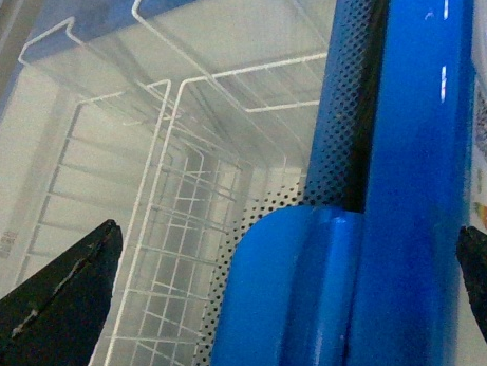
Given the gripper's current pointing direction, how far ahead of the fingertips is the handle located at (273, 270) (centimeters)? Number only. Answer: 1.4
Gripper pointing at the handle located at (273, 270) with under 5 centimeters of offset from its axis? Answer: yes
